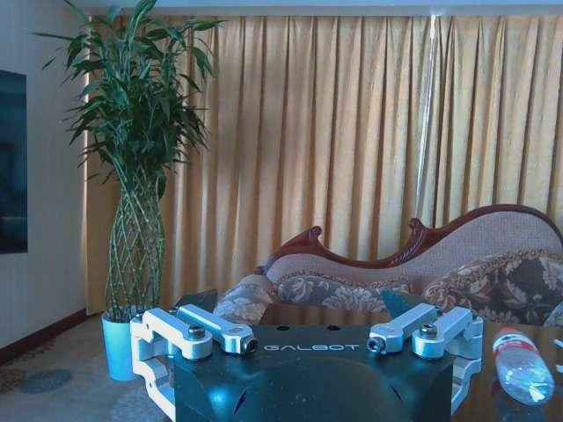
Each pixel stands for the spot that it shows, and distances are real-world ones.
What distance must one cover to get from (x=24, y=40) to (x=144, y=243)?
145.3 centimetres

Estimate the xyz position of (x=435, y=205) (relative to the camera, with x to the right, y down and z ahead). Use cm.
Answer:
(108.7, -7.7, 246.6)

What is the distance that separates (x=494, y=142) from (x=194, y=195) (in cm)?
220.3

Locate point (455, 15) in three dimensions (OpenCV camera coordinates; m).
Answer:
(1.191, -1.388, 2.369)

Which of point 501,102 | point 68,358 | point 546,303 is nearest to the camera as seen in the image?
point 546,303

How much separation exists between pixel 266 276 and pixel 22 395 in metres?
1.396

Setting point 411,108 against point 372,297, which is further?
point 411,108

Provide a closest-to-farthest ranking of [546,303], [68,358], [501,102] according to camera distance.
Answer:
[546,303]
[68,358]
[501,102]

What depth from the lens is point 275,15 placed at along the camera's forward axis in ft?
8.155

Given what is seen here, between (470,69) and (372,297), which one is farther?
(470,69)

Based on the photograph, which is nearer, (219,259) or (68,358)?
(68,358)

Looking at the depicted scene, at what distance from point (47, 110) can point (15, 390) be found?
5.566ft

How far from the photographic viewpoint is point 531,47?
2363 millimetres

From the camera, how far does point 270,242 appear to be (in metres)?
2.616

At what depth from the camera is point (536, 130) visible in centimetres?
239.0

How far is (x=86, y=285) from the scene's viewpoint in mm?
2741

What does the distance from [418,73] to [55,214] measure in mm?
2729

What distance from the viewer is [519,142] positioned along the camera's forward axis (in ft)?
7.883

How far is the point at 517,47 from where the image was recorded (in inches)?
93.52

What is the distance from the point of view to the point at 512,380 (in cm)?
48.6

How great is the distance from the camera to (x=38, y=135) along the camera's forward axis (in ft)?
7.289

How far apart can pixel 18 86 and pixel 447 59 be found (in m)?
2.647

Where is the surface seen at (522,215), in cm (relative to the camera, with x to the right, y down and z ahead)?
(131.8, -0.1, 188.4)
